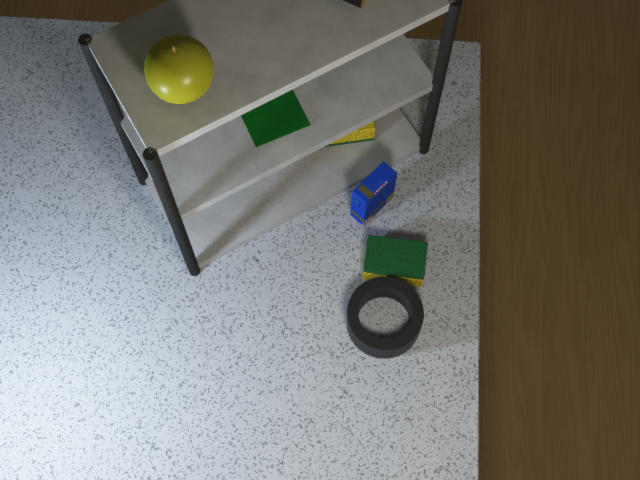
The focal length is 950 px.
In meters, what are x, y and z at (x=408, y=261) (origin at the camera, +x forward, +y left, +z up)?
(1.361, -0.127, -0.031)

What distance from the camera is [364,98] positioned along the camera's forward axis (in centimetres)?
127.4

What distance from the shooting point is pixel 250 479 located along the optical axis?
1.288 m

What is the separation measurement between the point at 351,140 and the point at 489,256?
0.902 metres

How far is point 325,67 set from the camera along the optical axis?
1.082 meters

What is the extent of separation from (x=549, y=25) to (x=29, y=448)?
1768 mm

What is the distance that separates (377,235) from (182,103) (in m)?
0.470

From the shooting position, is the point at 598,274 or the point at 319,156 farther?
the point at 598,274

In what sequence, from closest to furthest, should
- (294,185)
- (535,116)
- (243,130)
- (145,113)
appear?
1. (145,113)
2. (243,130)
3. (294,185)
4. (535,116)

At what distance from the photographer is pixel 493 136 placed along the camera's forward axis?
93.29 inches

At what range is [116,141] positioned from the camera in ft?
4.844

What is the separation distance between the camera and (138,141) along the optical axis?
1.252m

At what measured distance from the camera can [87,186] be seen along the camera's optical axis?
1.449 meters

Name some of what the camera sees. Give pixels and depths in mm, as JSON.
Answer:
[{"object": "tile", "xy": [275, 119], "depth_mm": 1260}]

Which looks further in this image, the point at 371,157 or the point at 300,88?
the point at 371,157

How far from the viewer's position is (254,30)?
1096mm

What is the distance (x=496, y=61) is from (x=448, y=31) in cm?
134.3

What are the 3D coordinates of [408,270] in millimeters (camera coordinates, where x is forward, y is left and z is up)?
(1356, -127, -44)
